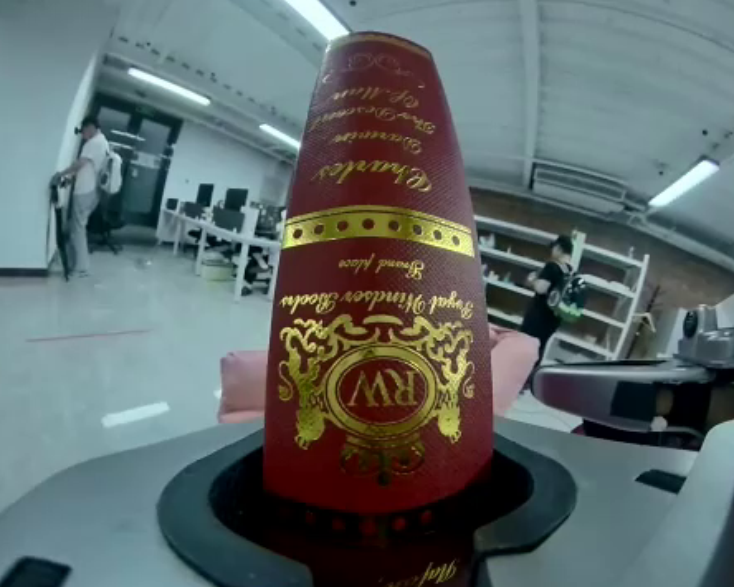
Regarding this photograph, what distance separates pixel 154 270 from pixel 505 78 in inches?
174.30

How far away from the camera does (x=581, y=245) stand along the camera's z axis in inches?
104.15

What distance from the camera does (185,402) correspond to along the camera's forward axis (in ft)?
3.47

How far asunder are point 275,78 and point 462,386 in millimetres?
3904

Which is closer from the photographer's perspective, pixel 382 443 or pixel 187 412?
pixel 382 443

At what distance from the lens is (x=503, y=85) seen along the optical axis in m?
1.78

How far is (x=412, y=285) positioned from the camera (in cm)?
6.8

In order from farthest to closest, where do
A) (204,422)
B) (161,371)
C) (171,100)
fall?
(171,100)
(161,371)
(204,422)

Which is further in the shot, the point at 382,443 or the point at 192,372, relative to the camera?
the point at 192,372

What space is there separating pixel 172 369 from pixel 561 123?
398.7cm

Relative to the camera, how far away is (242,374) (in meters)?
0.61

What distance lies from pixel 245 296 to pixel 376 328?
3084 millimetres

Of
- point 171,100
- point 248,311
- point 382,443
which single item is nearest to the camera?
point 382,443

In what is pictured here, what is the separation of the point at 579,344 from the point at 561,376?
13.593 ft

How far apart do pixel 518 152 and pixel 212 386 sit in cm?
419.3

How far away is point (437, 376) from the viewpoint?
0.217 ft

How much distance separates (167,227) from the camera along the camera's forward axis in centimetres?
393.5

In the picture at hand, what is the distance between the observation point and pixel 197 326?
5.908 feet

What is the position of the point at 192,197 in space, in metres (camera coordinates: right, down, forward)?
(-3.455, -1.902, 4.159)

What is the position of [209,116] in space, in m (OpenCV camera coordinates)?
(-2.899, -3.264, 3.542)

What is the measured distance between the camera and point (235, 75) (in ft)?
8.04

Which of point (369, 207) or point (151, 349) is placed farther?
point (151, 349)

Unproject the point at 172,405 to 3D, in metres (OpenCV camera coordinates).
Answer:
(-0.964, 0.567, 0.996)
